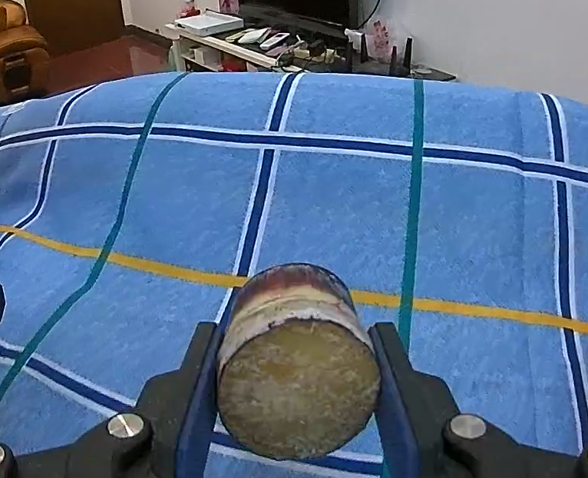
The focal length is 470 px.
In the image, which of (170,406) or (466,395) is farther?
(466,395)

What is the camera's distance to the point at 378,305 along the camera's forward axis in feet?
0.687

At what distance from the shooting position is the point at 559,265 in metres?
0.207

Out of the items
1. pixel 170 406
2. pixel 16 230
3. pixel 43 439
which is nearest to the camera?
pixel 170 406

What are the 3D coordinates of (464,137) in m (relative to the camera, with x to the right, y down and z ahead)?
(0.091, -0.053, 0.235)

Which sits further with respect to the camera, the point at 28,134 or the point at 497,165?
the point at 28,134

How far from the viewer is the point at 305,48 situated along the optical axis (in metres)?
1.591

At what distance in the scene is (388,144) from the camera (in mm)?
241

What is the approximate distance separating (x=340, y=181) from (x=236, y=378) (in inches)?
6.19

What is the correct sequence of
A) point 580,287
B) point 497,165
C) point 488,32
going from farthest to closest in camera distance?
point 488,32 > point 497,165 > point 580,287

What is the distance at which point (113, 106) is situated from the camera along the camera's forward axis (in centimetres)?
28.5

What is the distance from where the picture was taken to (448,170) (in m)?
0.230

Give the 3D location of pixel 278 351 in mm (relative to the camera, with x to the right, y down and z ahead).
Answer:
(-3, 24, 97)

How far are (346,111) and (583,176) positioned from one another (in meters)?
0.135

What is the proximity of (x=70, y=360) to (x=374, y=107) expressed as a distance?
20.2 cm

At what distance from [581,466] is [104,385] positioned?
174 millimetres

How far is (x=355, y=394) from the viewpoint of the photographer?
0.329 feet

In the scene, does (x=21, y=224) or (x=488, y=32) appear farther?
(x=488, y=32)

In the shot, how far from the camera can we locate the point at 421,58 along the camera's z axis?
1.509 metres

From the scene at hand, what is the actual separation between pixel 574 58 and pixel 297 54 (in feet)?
3.039

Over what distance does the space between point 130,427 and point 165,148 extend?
8.24 inches

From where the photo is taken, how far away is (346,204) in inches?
9.23

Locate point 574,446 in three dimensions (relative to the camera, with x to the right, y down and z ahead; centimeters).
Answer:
(10.7, 8.1, 14.5)
